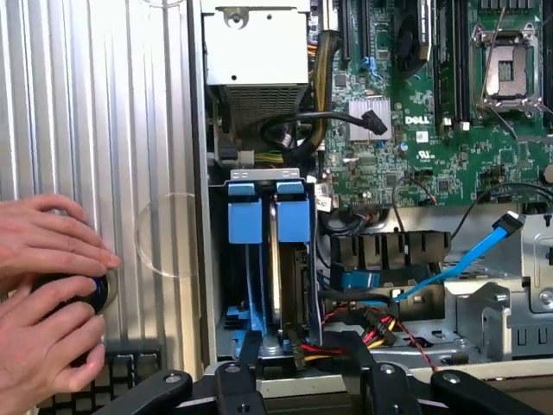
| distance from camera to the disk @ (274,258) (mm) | 231 |
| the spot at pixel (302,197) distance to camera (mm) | 230 |
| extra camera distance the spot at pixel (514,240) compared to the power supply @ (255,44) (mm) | 92 |
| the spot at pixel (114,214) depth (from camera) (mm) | 376 |
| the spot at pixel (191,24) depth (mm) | 202 |
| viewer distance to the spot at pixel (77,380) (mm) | 283 |
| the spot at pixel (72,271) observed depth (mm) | 316 |
